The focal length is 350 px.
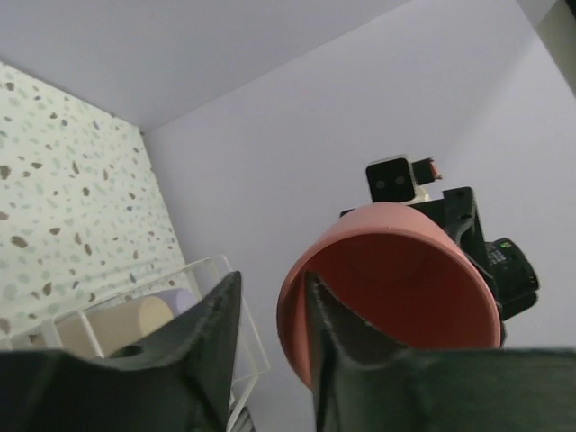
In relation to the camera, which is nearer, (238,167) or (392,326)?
(392,326)

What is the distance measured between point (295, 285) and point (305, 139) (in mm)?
728

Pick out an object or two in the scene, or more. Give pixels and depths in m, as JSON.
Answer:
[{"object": "cup", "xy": [396, 279], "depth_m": 0.219}]

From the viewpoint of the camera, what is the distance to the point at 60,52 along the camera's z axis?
1.892ft

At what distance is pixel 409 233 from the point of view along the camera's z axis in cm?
12.6

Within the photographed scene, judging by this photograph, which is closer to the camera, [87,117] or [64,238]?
[64,238]

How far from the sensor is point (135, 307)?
0.363 m

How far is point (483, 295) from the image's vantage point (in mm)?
134

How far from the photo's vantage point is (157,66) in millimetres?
697

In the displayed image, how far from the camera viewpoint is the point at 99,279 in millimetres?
559

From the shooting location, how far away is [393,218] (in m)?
0.145

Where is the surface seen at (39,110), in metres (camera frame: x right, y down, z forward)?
(-0.425, -0.181, 0.578)

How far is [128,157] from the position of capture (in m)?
0.784

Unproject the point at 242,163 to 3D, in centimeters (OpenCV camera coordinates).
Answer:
(-12.7, -13.7, 86.9)

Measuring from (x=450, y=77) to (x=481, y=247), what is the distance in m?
0.658

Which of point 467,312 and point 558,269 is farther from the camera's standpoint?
point 558,269

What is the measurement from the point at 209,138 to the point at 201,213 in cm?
19.4

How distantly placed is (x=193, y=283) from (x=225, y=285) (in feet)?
2.492
